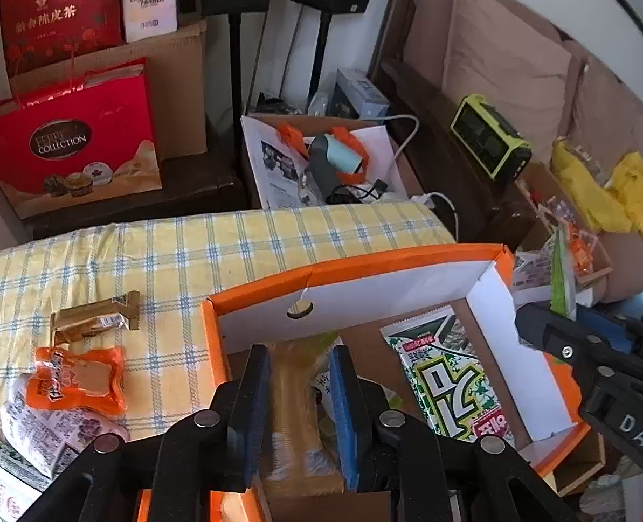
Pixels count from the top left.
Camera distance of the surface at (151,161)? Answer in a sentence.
Relative to the camera, the surface at (151,161) sits at a depth of 507 mm.
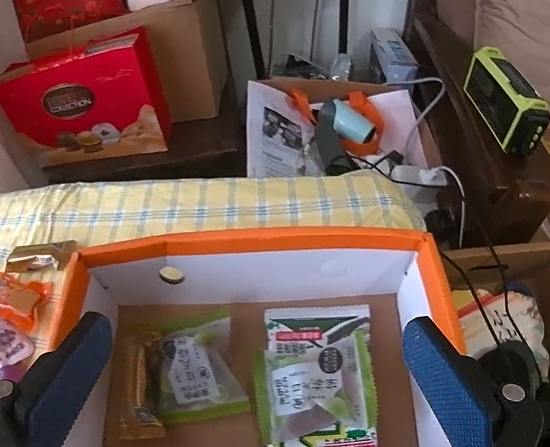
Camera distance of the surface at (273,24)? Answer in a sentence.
Relative to the camera, the surface at (273,24) sits at a depth of 843 mm.
